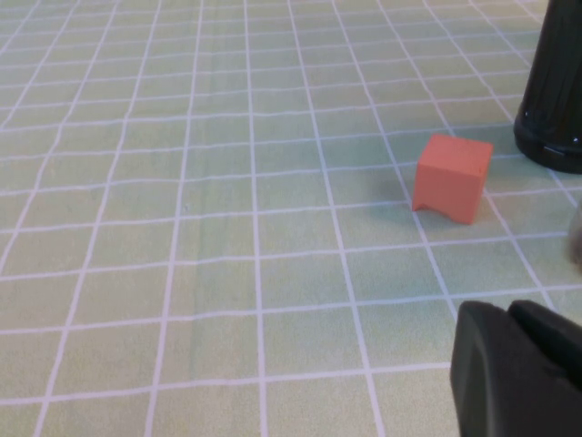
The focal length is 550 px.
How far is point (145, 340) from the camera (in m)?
0.270
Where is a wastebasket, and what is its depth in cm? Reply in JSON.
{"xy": [548, 120], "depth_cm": 33.9}
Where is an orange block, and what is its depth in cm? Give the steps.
Location: (453, 164)
Edges: (441, 213), (460, 139)
Apparent size = √((460 − 441)² + (213 − 139)²) = 76 px
Real size ≈ 4.4 cm
Depth = focal length × real size / apparent size = 550 × 4.4 / 76 = 31.8 cm
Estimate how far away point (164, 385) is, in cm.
25.0
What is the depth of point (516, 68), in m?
0.462
